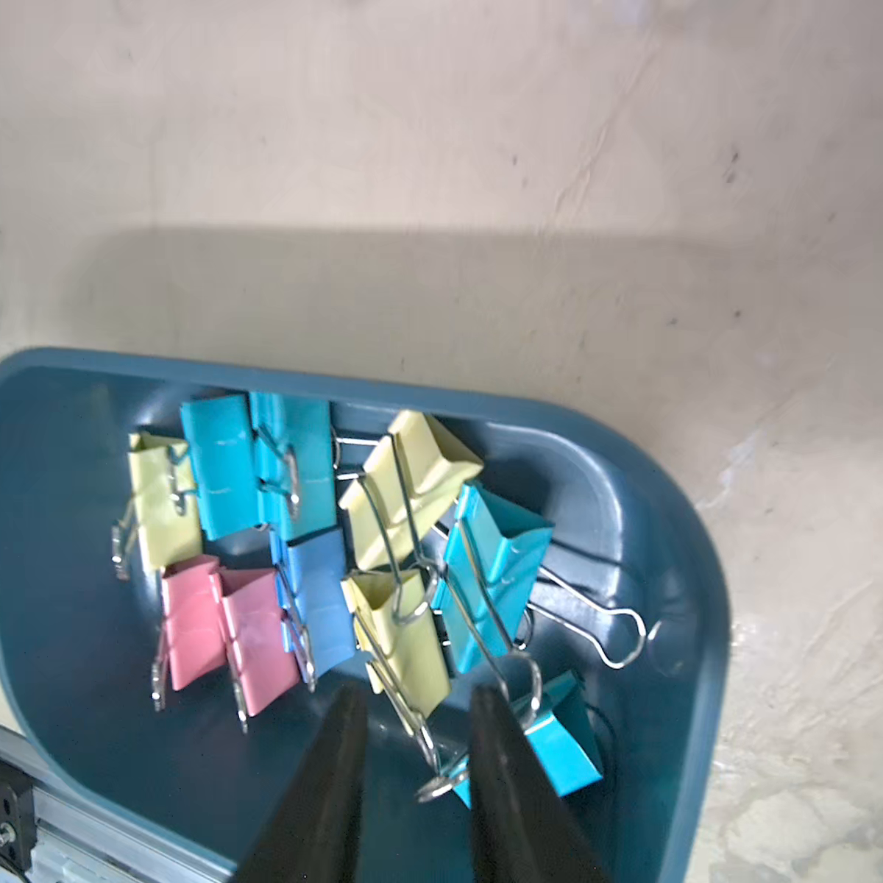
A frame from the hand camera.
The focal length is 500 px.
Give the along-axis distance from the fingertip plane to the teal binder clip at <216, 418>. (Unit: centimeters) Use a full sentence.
The approach-axis offset between the TCP and the teal binder clip at <216, 418> is 11.6 cm.
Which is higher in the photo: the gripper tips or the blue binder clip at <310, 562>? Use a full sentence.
The blue binder clip at <310, 562> is higher in the photo.
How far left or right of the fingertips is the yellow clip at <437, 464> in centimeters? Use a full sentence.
The lateral shift required before the jaws line up with the yellow clip at <437, 464> is 0.6 cm right.
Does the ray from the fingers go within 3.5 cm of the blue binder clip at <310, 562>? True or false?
false
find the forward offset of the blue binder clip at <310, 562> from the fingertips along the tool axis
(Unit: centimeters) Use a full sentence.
Along the gripper's pointing direction, the blue binder clip at <310, 562> lies ahead of the fingertips by 9.0 cm.
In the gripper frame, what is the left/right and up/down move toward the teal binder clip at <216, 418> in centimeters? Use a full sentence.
Lining up the fingers on the teal binder clip at <216, 418> means moving them 8.1 cm left and 0.6 cm up.
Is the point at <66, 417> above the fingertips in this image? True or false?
True.
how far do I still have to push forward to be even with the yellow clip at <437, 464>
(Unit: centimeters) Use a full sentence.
The fingertips would draw even with the yellow clip at <437, 464> after a forward move of 8.9 cm.
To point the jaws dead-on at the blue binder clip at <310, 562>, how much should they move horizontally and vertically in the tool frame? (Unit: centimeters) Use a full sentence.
Aligning the claw with the blue binder clip at <310, 562> in the gripper's frame takes 4.3 cm left and 3.9 cm down.
